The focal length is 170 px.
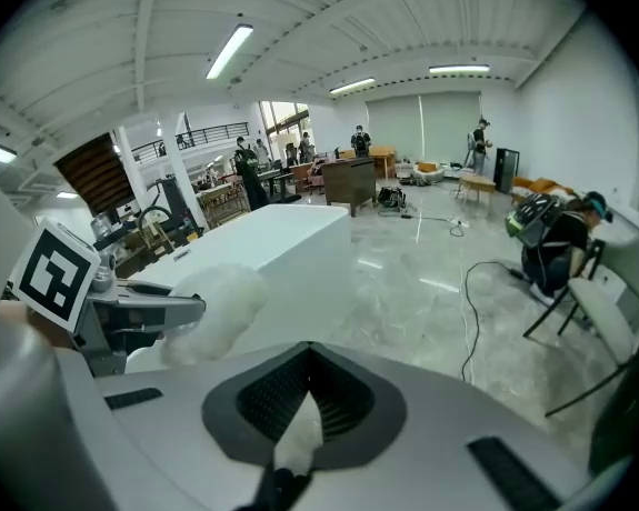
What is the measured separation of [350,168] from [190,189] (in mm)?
2818

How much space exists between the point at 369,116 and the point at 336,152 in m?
3.911

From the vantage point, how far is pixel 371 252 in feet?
4.813

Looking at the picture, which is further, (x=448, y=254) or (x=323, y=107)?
(x=323, y=107)

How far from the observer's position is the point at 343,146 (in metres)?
5.286

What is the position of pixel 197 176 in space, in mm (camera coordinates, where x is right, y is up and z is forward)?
(-5787, 3890, 6501)

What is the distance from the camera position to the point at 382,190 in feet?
7.827

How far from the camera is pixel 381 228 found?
1852mm

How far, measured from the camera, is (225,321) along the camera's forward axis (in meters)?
0.163

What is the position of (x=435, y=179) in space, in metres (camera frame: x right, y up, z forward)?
(2.935, 1.936, 3.640)

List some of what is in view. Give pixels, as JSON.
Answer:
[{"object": "small white scrap", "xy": [301, 432]}]

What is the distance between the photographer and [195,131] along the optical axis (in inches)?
222.73

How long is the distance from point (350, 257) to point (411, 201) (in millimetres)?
2345

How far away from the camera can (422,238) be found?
1536 millimetres

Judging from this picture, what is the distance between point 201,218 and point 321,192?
2729mm

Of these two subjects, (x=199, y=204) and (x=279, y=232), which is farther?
(x=199, y=204)

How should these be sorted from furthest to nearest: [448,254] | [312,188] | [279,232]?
[312,188]
[448,254]
[279,232]

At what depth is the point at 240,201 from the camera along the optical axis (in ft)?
10.379
